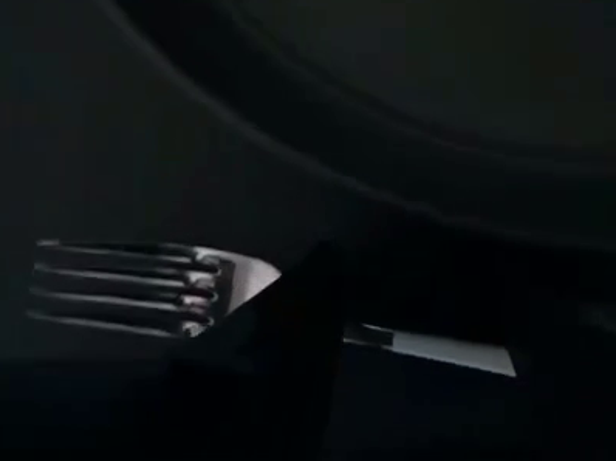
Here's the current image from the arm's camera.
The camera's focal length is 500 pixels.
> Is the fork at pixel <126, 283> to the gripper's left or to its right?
left
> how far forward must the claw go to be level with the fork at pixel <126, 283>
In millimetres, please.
9
